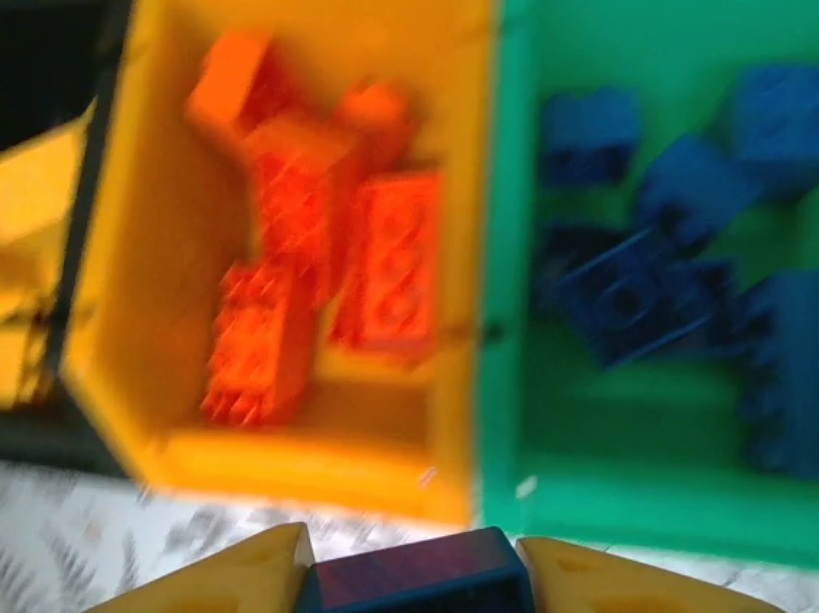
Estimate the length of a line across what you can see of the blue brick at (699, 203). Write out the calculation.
True size: about 3.1 cm
Edges: (650, 165), (726, 225)
Size in pixels = sqrt((726 - 650)^2 + (225 - 165)^2) = 97 px
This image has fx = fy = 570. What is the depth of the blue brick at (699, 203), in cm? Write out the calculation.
Depth = focal length * true size / size in pixels = 570 * 3.1 / 97 = 18.2 cm
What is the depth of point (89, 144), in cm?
18.2
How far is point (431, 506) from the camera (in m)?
0.177
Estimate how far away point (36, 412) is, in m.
0.224
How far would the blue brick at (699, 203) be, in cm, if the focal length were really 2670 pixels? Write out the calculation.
Depth = focal length * true size / size in pixels = 2670 * 3.1 / 97 = 85.3 cm
